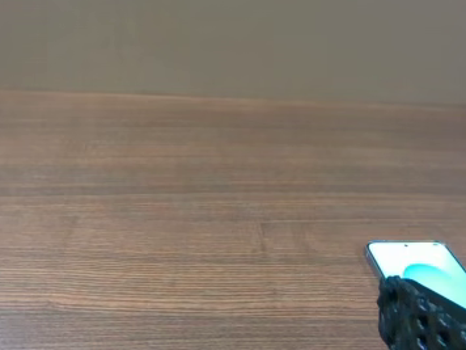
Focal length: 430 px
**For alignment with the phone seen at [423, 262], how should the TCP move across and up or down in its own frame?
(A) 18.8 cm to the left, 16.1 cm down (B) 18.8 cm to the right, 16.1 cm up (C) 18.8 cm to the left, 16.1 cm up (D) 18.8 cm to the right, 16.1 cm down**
D

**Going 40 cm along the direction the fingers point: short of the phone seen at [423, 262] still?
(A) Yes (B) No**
B

